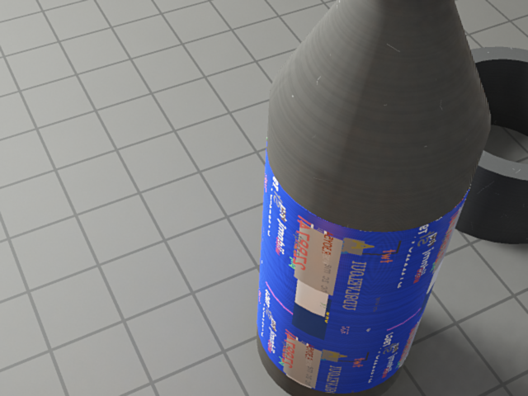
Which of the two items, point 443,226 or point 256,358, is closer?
point 443,226

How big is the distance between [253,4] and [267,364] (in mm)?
268

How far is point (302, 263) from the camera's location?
253mm

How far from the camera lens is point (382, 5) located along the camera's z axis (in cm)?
19.3

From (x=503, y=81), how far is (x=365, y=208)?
0.747 feet

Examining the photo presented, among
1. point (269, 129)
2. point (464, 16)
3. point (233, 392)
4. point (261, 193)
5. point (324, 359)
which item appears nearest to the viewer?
point (269, 129)

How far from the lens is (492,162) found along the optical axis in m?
0.352

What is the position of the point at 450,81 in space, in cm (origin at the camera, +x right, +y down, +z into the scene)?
(5.0, -3.2, 20.5)

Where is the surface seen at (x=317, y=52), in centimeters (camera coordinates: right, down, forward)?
(1.5, -4.1, 21.2)

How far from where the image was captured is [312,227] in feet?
0.774

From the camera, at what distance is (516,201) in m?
0.358

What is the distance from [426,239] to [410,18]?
0.075 meters

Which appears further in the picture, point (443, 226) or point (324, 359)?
point (324, 359)

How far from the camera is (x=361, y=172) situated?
21.1cm

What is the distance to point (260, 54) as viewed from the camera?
0.471 metres

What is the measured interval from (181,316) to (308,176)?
151 millimetres

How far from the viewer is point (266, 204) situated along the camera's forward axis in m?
0.258

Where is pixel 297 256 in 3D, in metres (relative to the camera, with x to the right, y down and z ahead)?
(0.011, 0.019, 0.252)

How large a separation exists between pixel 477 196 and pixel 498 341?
69 millimetres

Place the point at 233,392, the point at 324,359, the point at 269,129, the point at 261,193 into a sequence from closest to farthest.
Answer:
the point at 269,129, the point at 324,359, the point at 233,392, the point at 261,193

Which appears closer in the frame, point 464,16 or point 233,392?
point 233,392

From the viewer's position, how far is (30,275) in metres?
0.361

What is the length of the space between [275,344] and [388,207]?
0.109m
